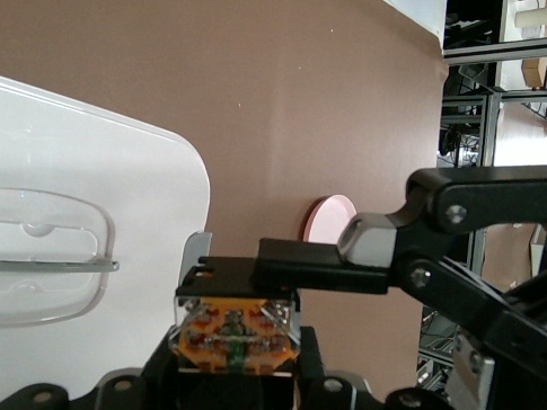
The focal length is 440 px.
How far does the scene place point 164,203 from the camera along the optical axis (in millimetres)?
387

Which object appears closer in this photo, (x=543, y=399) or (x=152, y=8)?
(x=543, y=399)

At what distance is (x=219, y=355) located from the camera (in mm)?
126

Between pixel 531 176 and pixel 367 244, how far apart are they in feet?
0.18

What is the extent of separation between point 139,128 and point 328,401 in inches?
11.94

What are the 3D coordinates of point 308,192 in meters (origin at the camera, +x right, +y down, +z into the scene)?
(0.065, -0.024, 0.815)

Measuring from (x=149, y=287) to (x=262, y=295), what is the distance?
0.930ft

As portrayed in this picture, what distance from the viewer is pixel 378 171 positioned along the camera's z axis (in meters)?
1.02

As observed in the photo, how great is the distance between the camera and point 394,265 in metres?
0.14

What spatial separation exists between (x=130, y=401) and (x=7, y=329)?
24.4 cm

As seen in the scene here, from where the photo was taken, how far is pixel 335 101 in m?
0.85

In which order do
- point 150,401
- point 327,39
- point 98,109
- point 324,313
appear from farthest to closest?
point 324,313 → point 327,39 → point 98,109 → point 150,401

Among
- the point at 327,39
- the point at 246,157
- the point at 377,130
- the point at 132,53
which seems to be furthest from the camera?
the point at 377,130

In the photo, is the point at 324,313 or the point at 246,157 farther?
the point at 324,313

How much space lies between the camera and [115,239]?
35.6 cm

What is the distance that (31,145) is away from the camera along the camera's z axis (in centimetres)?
29.8

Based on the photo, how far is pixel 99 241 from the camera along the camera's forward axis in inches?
13.59

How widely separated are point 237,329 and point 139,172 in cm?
26.9

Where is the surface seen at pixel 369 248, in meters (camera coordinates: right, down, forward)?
(0.029, 0.013, 0.135)

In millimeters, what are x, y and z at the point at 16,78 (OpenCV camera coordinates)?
(-251, -124, 418)

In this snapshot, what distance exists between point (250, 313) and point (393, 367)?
1.24 meters

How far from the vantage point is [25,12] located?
41.8cm
